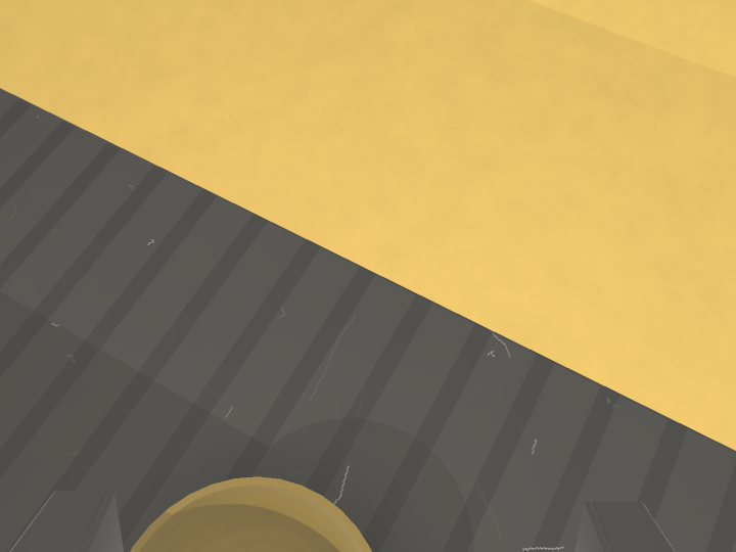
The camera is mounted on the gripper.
Which of the point at (240,392) and the point at (199,145) is at the greater distance from the camera? -> The point at (199,145)
Range to the point at (265,207) (cm)? -> About 115 cm
How far away from the viewer does the point at (174,417) sit (cm)? -> About 32 cm
closest to cam between the point at (254,427) and the point at (0,78)? -> The point at (254,427)
Estimate how far from the lens the point at (716,325) is. In cm, please. -> About 105 cm
Length of the straight line joining the point at (199,145) and the point at (254,427) (cm)? -> About 96 cm
